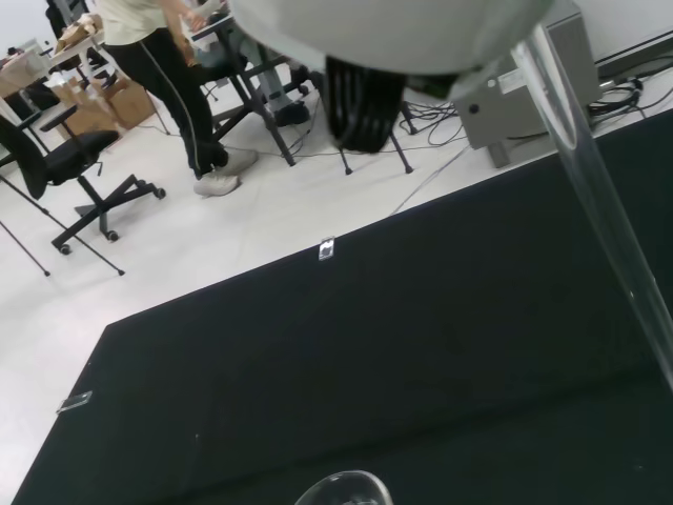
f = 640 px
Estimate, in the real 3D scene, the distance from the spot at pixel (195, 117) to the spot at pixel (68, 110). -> 66 cm or so.
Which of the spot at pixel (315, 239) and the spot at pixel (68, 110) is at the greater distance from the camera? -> That's the spot at pixel (68, 110).
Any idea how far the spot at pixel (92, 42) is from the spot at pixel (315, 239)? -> Around 406 cm, point to point.
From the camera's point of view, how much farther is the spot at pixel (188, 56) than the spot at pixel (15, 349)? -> 76 cm behind.
